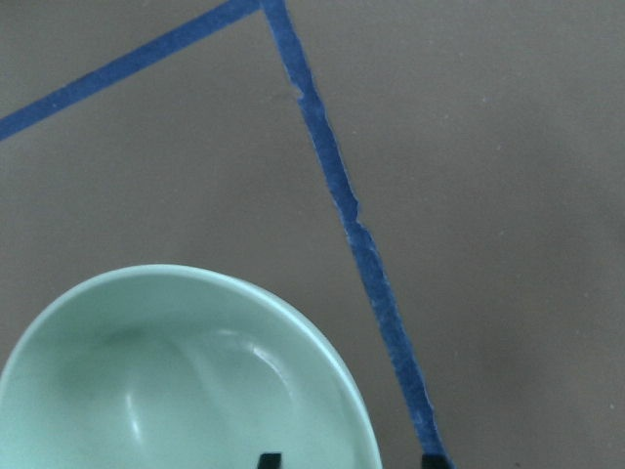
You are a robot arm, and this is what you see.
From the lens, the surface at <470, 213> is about 173 millimeters away.
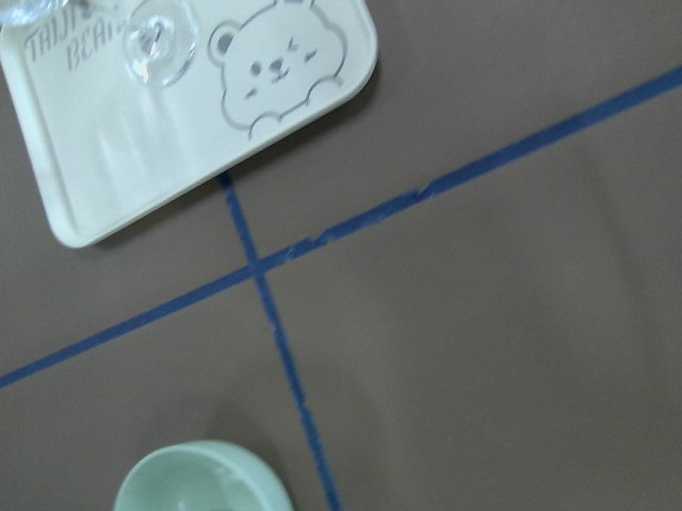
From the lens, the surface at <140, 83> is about 399 millimeters away.
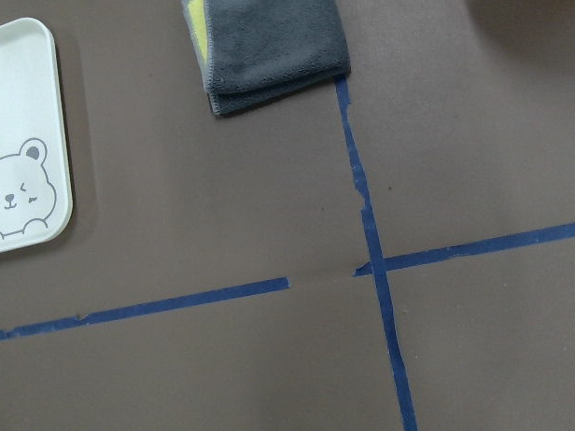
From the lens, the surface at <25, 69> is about 431 millimeters away.
